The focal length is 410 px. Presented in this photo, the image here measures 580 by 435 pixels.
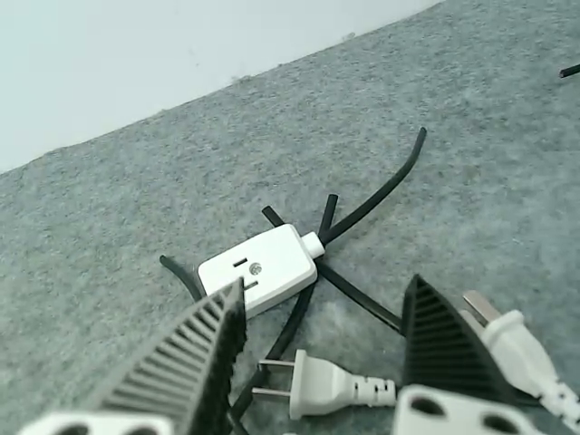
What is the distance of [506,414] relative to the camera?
0.241 ft

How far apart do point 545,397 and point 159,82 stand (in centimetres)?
37.0

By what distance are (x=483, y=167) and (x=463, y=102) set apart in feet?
0.241

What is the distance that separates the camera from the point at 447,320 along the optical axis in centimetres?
10.5

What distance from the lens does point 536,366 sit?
13.6 centimetres

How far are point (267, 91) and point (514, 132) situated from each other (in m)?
0.206

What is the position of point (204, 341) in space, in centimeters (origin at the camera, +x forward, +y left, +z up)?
(9.4, 1.9, -2.8)

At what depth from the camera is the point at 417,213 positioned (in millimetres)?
219

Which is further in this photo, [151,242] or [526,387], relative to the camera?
[151,242]

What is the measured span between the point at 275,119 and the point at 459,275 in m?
0.199

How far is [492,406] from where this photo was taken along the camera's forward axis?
76 millimetres

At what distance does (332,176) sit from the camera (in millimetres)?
259

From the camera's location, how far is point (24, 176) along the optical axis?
35.9 centimetres

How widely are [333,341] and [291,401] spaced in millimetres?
35

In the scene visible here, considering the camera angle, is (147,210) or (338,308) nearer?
(338,308)

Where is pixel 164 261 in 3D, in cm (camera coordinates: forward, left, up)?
(23.5, 7.1, -2.5)

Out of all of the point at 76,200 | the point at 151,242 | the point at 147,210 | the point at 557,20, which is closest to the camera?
the point at 151,242

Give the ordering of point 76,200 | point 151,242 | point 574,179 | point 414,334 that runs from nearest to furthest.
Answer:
point 414,334 < point 574,179 < point 151,242 < point 76,200

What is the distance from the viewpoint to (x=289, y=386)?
166 millimetres

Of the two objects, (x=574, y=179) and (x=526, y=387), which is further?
(x=574, y=179)

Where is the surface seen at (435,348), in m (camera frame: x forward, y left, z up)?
(0.097, -0.035, -0.031)

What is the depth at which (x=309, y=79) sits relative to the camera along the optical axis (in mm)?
369

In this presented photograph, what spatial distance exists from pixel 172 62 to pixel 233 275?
26.7cm
